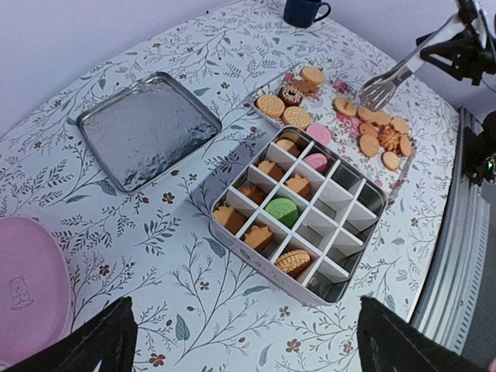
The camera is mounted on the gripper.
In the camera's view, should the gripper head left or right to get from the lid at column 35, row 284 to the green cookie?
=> right
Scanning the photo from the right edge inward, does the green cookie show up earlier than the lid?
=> yes
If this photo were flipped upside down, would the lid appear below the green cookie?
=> no
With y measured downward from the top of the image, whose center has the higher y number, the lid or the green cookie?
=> the lid
